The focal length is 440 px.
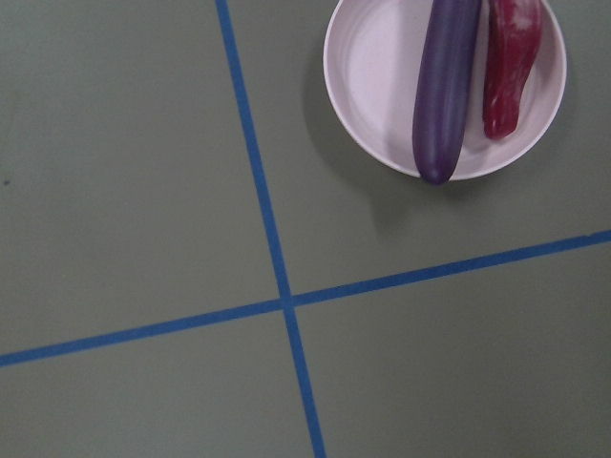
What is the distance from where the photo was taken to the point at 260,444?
1.269ft

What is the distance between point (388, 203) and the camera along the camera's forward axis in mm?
393

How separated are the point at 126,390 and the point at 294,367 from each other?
0.15 meters

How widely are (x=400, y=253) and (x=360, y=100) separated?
139 millimetres

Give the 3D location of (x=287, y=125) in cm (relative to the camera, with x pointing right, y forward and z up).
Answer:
(-1.6, 39.4, 9.4)

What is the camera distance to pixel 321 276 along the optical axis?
0.39 m

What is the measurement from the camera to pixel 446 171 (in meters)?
0.34

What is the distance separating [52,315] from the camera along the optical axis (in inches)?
15.27

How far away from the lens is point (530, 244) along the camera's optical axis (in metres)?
0.39

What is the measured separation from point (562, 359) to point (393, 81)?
0.943 feet

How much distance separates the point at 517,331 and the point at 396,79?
24.7 centimetres

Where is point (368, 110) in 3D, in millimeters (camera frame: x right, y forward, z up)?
(55, 391, 107)

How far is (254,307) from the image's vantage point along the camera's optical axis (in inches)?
15.32

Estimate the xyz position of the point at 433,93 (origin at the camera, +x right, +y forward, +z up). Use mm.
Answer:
(101, 350, 108)

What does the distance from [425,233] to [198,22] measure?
0.910 ft

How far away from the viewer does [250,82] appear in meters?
0.40

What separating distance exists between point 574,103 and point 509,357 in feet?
0.77

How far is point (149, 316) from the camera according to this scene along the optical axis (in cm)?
38.8
